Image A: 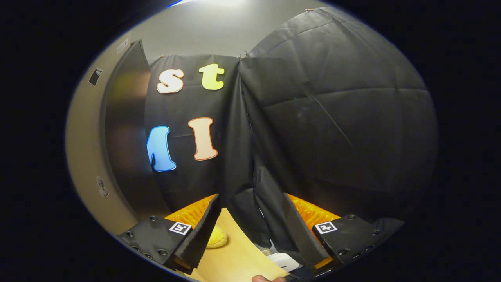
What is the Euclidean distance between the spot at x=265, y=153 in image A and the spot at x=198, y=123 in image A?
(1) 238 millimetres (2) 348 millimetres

2

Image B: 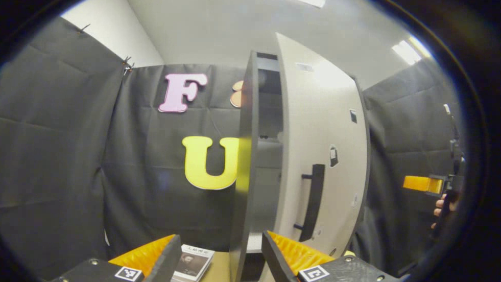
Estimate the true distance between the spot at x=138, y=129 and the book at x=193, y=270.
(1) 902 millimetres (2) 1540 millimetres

1

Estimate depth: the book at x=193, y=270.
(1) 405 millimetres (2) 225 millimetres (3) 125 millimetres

1

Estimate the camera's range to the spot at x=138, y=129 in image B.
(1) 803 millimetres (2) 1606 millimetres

1

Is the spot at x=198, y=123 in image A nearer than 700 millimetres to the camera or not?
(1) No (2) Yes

2

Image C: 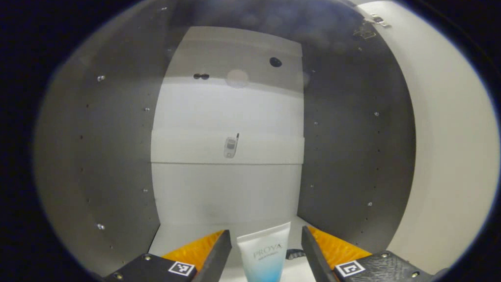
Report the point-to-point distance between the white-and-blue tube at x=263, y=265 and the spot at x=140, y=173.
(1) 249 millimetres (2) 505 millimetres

1

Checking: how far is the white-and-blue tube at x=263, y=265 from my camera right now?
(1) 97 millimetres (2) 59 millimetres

1

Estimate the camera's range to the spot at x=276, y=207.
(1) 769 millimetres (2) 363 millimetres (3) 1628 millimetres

2

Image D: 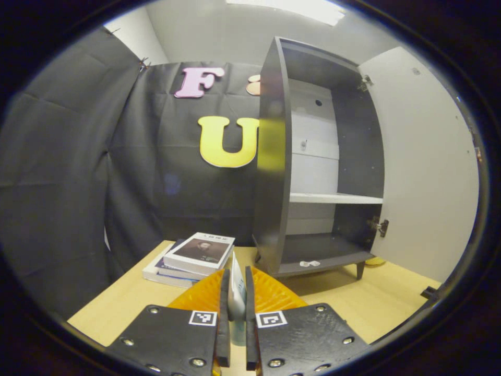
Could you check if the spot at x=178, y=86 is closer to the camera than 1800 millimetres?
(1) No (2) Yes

2

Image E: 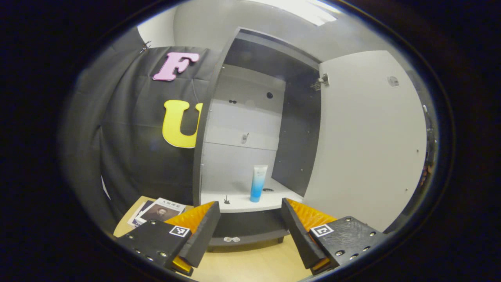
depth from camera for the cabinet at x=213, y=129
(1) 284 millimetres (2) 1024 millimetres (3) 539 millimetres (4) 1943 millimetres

3

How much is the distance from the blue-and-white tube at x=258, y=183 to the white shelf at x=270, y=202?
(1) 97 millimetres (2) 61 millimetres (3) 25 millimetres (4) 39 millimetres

1

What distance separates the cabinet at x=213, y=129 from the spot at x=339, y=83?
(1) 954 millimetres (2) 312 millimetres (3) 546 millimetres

3

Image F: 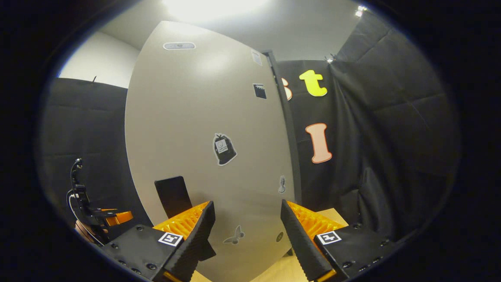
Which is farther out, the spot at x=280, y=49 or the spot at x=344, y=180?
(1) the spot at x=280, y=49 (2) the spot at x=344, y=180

1

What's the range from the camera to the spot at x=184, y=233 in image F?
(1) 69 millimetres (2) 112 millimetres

1

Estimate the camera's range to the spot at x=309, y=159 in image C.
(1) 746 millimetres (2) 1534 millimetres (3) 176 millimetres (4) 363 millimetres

4

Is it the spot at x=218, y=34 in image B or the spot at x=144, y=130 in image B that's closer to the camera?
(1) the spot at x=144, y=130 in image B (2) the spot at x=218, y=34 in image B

1

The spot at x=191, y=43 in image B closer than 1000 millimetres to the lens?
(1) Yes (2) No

2

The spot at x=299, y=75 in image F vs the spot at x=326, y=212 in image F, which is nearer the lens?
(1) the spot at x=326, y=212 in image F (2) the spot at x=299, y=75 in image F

1

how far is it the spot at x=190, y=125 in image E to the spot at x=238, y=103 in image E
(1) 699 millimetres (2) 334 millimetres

2

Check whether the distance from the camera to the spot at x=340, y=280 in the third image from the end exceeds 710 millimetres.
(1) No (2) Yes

1

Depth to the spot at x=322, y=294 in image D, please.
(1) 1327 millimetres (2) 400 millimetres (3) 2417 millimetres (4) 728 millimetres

2

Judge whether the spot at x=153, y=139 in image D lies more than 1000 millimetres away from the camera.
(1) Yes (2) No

2

